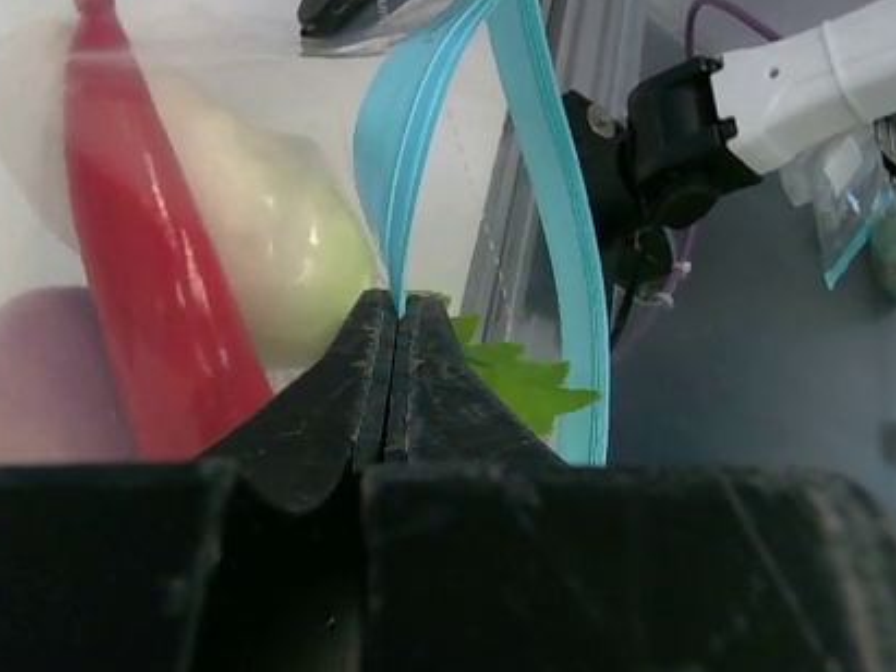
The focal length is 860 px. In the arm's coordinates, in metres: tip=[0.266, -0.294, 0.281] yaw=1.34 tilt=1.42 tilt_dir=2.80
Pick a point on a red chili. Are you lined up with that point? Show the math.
Red chili: pixel (171, 317)
Spot straight below the gripper: (47, 519)
Offset right in the picture ≈ -0.020 m (measured in the arm's xy plane; from this camera angle, the point appears right of the landing spot)
Offset up in the picture ≈ 0.017 m
Picture right, in the arm's axes = (cos(yaw), sin(yaw)) = (cos(1.34), sin(1.34)) = (0.229, 0.973)
Picture up, in the arm's axes = (-sin(yaw), cos(yaw)) = (-0.973, 0.229)
Move = offset right × picture right + offset up × picture up = -0.020 × (0.229, 0.973) + 0.017 × (-0.973, 0.229) = (-0.021, -0.016) m
Target = tip + move = (0.266, -0.294) + (-0.021, -0.016) = (0.245, -0.310) m
Length of the move = √((-0.021)² + (-0.016)²) = 0.026 m
Lined up (within 0.02 m)? 0.026 ≥ 0.02, so no
